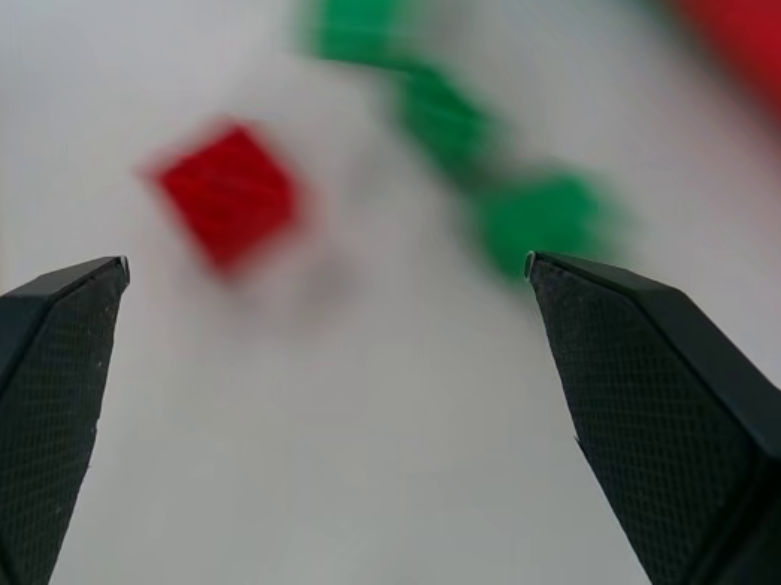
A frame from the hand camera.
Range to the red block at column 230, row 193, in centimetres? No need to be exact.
About 16 centimetres
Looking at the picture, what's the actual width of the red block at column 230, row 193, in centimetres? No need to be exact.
About 3 centimetres
